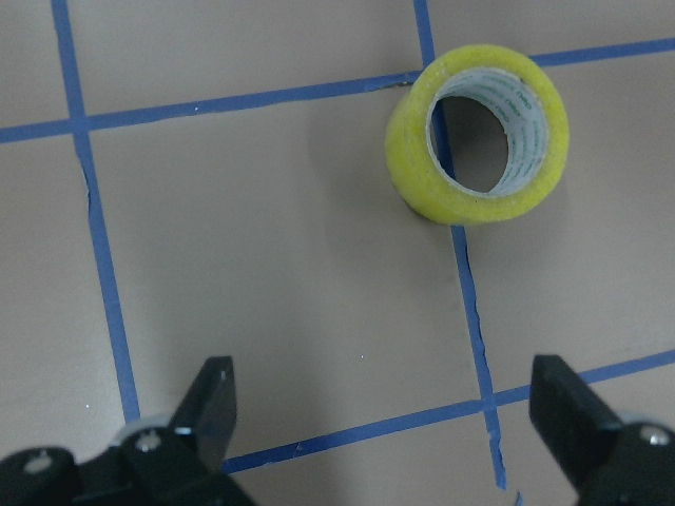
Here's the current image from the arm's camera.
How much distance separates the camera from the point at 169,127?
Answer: 32.6 centimetres
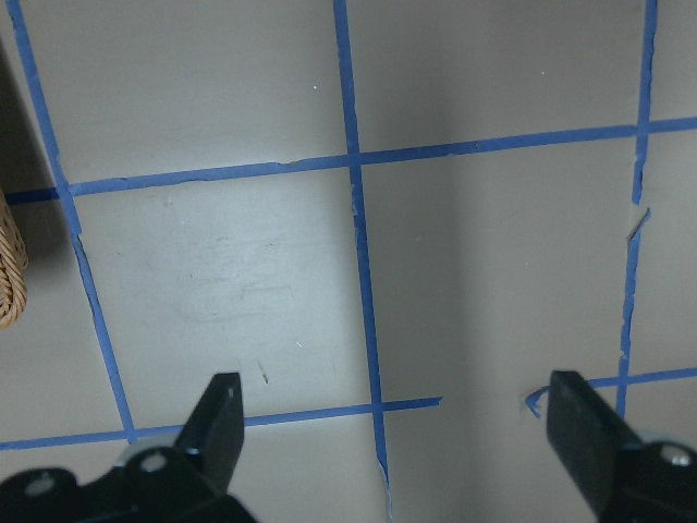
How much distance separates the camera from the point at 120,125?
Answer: 39.6 centimetres
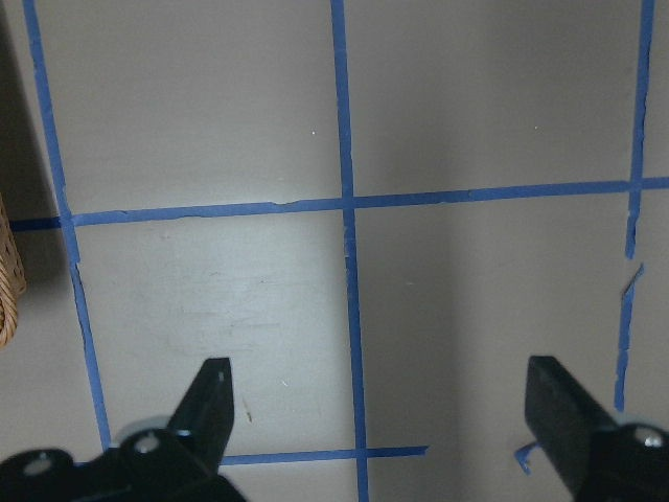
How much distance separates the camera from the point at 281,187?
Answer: 40.2 centimetres
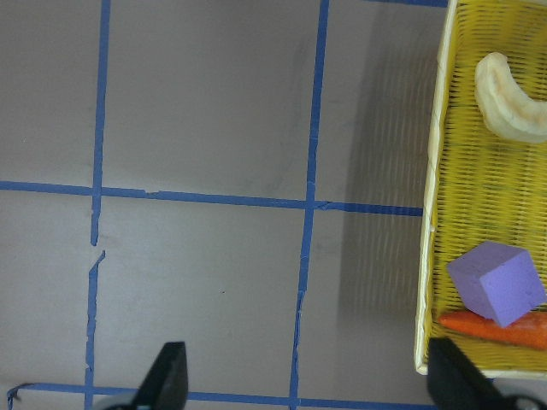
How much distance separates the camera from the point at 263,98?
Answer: 44.6 centimetres
